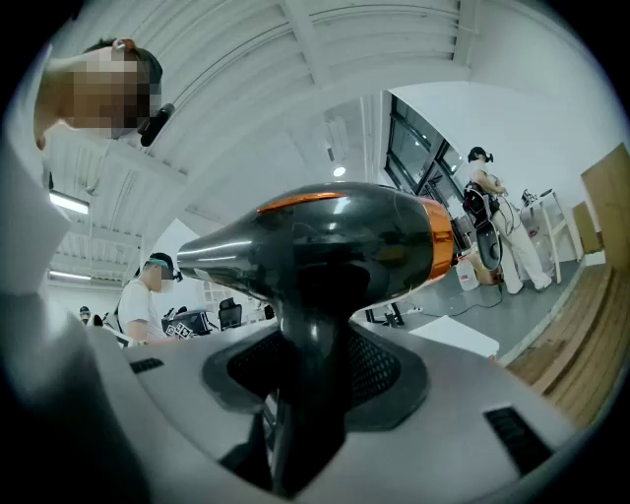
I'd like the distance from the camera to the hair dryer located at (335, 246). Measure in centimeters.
Relative to the camera, the hair dryer located at (335, 246) sits at a depth of 7.3 cm.
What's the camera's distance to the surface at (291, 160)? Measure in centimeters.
The distance from the camera to the surface at (291, 160) is 525.3 cm.
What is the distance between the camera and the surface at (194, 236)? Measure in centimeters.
The depth of the surface at (194, 236) is 350.3 cm.
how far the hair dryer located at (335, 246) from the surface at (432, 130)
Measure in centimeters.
From the hair dryer located at (335, 246) to the surface at (432, 130) it is 431.8 cm.
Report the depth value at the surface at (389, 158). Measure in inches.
Along the camera's viewing axis, the surface at (389, 158) is 193.5 in out.
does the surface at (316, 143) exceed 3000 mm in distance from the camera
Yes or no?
yes
